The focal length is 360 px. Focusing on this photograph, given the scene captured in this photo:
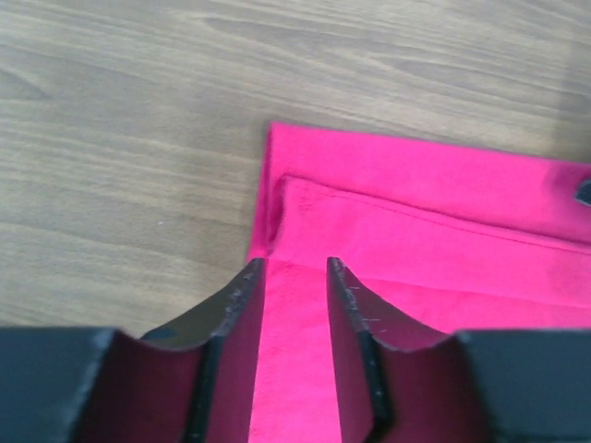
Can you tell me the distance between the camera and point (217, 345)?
0.06 m

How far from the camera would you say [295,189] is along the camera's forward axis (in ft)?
0.75

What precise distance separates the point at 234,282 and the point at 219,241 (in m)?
0.12

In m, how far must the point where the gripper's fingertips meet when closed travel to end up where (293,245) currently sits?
0.07

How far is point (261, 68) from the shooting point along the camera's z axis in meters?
0.23

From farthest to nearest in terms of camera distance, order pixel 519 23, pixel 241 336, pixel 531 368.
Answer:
1. pixel 519 23
2. pixel 241 336
3. pixel 531 368

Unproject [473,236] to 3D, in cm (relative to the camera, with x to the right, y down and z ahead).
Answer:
(11.7, 0.8, 24.0)

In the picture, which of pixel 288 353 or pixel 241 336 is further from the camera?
pixel 288 353

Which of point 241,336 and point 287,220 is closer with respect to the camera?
point 241,336

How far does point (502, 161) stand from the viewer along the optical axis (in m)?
0.24

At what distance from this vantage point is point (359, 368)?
63mm

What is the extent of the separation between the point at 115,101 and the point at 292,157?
0.11 metres

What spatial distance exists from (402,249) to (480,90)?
12.3 cm

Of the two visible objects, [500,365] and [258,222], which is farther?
[258,222]

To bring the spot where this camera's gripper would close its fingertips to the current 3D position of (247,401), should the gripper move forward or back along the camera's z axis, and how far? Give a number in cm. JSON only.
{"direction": "back", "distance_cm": 6.2}

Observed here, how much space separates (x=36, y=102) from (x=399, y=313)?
0.793 ft

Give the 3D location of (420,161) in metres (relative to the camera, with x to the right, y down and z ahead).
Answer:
(0.081, -0.042, 0.238)

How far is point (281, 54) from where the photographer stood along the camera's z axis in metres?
0.23

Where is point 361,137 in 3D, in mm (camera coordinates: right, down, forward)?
(41, -56, 234)

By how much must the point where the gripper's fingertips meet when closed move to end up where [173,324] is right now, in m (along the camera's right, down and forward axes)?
(-0.027, 0.005, -0.068)

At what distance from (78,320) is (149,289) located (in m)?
0.05

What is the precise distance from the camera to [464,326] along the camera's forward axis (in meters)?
0.24

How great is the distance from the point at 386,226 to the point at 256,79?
125mm

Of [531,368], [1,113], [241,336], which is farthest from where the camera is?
[1,113]

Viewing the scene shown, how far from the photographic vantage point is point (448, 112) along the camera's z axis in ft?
0.79

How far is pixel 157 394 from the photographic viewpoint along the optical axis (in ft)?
0.14

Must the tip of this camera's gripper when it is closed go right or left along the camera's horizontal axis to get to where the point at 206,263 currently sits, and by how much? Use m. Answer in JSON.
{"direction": "left", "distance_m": 0.056}
